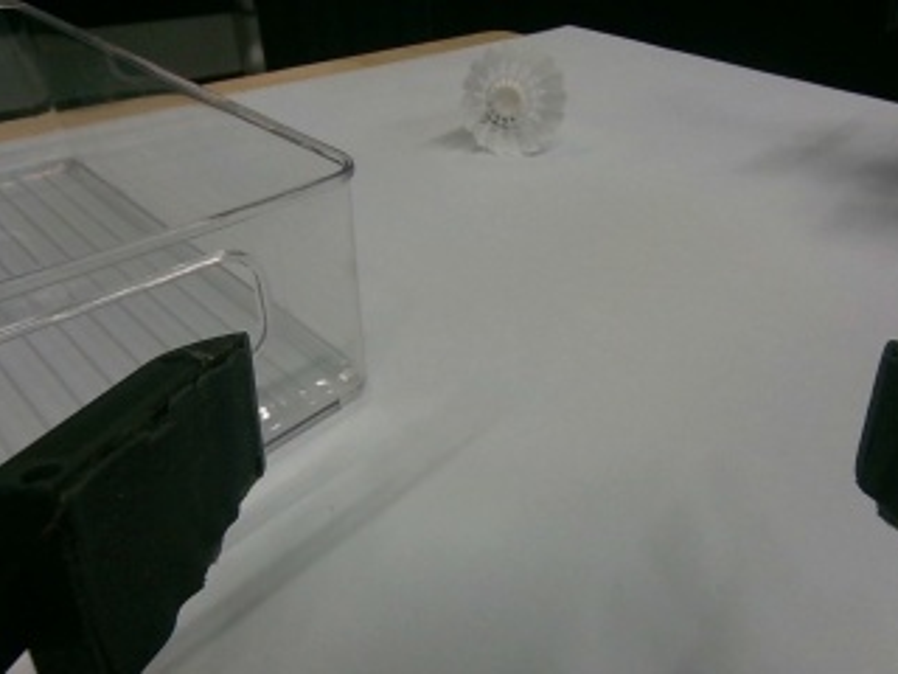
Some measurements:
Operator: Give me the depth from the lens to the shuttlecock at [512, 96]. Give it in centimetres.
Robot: ~37.0 cm
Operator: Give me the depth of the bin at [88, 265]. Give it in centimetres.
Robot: ~11.8 cm
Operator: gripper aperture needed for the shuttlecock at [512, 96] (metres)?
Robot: ~0.060 m
